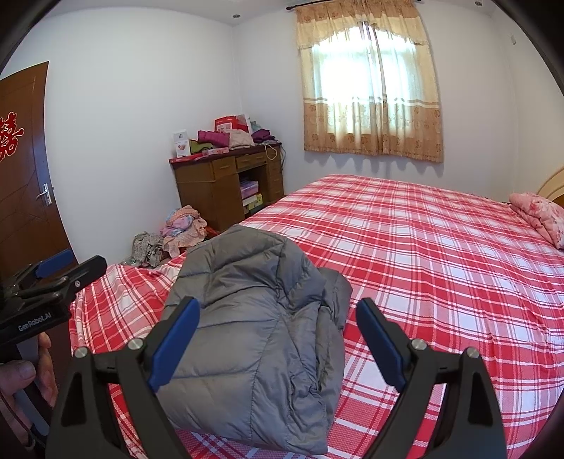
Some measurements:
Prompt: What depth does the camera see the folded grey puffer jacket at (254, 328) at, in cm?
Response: 22.6 centimeters from the camera.

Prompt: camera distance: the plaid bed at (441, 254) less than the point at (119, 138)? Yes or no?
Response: Yes

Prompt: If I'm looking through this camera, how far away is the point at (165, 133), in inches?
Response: The depth is 66.7 inches.

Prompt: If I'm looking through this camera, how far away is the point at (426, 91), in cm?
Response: Roughly 126.8 centimeters from the viewpoint.

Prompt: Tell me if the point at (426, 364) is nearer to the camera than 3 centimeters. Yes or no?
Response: No

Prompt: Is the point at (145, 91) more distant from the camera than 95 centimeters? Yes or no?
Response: Yes

